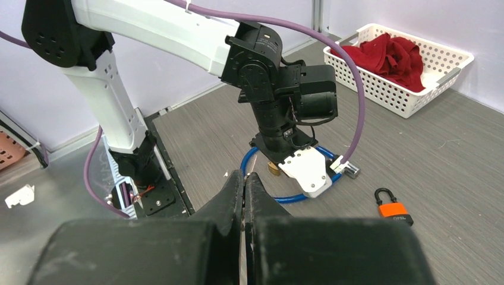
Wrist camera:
How far into the scene is the orange padlock, counting from the camera? (Unit: mm)
459 millimeters, roughly.
How far across, left or right, is the orange padlock from the jaws? (Unit: mm)
263 millimeters right or so.
